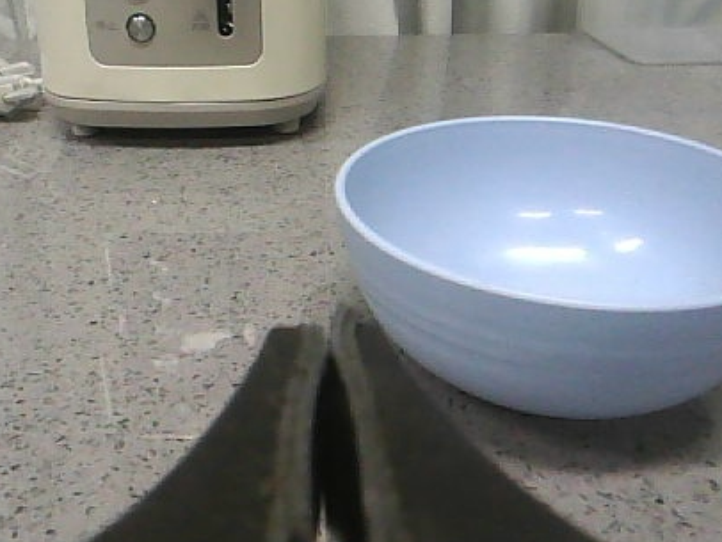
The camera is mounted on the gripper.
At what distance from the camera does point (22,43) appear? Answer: That's 631 mm.
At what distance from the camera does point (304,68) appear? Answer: That's 435 mm.
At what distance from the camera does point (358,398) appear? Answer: That's 97 mm.
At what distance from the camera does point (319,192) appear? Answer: That's 395 mm.
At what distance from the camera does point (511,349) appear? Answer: That's 215 mm.
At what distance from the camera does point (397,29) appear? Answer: That's 682 mm.
